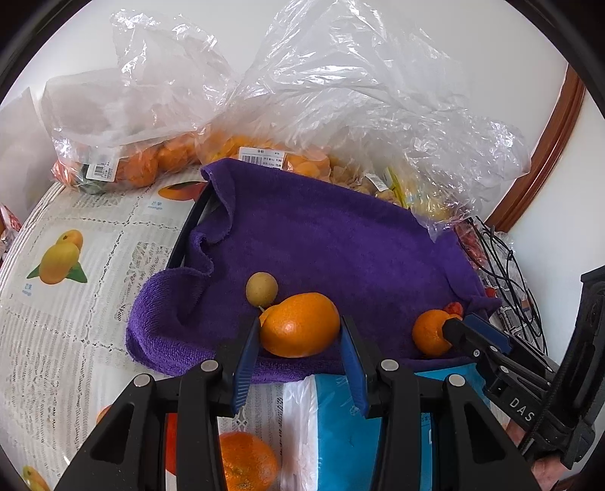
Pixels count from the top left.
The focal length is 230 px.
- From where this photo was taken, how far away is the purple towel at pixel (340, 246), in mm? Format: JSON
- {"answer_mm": 245}
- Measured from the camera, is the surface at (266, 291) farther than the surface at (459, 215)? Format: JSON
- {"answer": false}
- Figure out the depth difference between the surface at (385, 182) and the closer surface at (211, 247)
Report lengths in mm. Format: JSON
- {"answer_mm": 109}
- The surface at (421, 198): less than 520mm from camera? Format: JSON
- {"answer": true}
